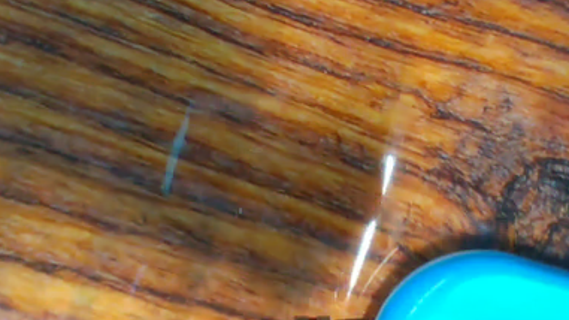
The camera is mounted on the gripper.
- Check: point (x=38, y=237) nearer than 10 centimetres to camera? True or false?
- False.
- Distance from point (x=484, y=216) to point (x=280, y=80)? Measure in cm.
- Approximately 10.3 centimetres.
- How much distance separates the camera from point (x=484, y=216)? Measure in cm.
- Approximately 28.0 centimetres.
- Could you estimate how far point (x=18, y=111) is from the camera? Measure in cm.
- Approximately 27.1 centimetres.
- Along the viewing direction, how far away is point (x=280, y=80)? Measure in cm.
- Approximately 26.8 centimetres.
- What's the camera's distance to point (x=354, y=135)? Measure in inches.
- Approximately 10.7 inches.
